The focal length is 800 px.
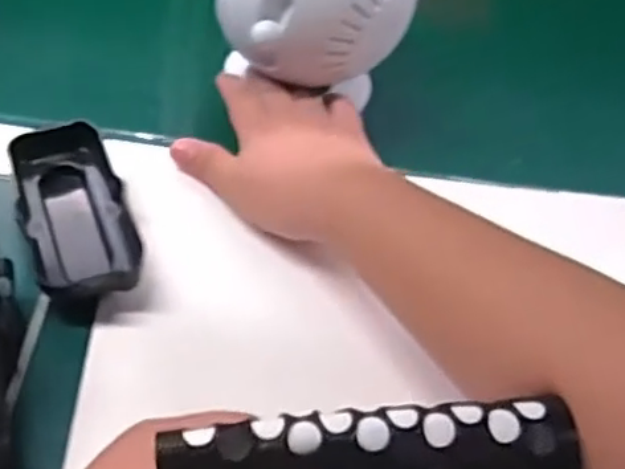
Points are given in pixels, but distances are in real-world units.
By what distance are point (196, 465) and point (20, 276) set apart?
0.574 ft

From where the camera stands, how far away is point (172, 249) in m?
0.406

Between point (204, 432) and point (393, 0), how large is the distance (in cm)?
27.5

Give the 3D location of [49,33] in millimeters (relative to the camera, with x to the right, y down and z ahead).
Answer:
(-290, -221, 846)

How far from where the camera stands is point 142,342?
1.213ft

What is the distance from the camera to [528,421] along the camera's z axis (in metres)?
0.276

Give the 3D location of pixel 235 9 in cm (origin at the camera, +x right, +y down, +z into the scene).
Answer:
(-4.3, -12.4, 43.4)

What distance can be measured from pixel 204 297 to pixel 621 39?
69.9 cm

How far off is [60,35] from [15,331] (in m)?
0.566

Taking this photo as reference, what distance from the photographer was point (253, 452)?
25.4cm

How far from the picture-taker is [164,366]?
0.362m

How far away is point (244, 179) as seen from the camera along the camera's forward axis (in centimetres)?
41.7

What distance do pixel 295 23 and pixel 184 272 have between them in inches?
5.67

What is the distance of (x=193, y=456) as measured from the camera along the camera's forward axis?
9.88 inches

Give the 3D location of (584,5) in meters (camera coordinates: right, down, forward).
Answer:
(0.306, -0.261, 0.935)

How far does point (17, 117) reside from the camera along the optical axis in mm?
862

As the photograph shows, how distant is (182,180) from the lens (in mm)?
434
